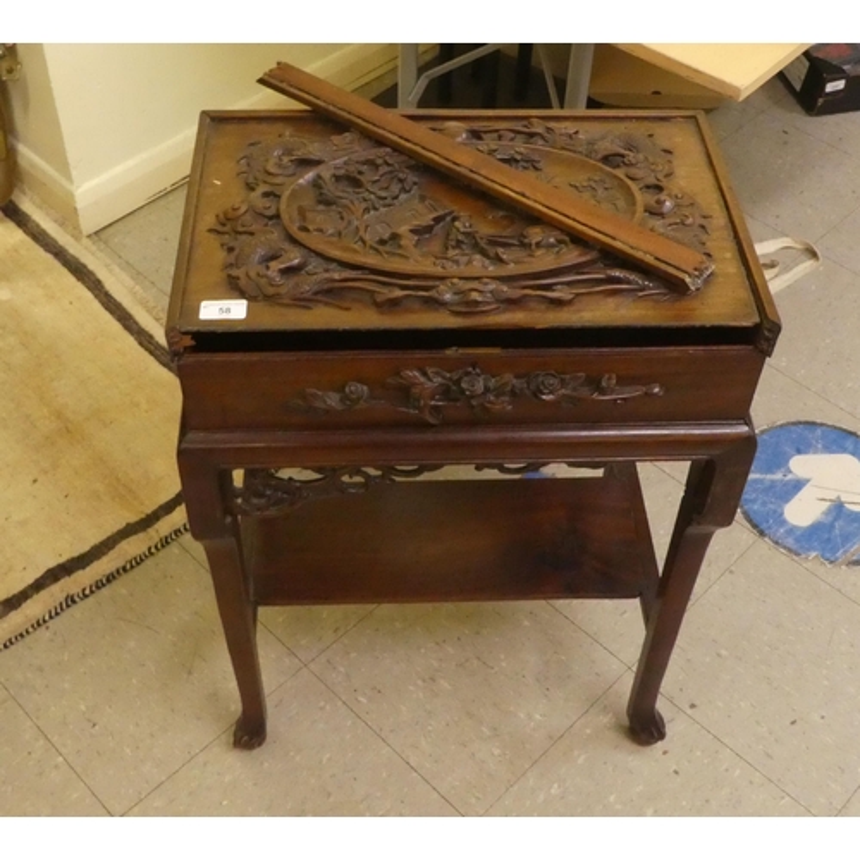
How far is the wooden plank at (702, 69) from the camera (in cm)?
137.1
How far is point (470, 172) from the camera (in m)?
0.851
